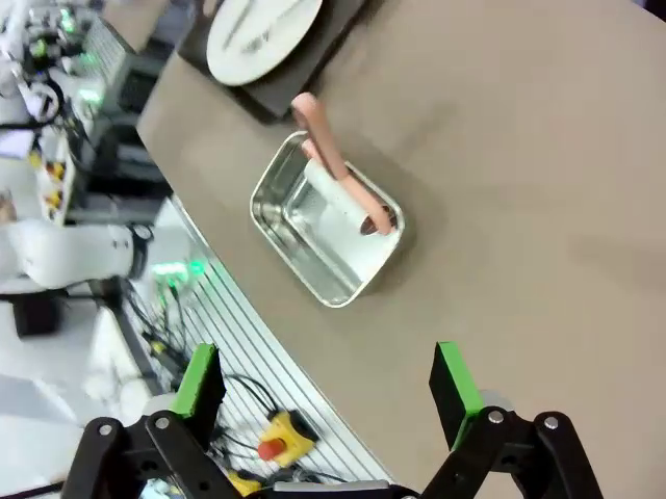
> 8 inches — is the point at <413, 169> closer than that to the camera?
no
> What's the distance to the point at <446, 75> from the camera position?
14.4 inches
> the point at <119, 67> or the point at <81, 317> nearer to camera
the point at <119, 67>
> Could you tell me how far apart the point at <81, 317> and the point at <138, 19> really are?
100.7 inches
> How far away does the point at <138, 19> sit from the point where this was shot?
50.0 inches
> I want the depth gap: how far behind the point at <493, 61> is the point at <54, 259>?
8.2 inches
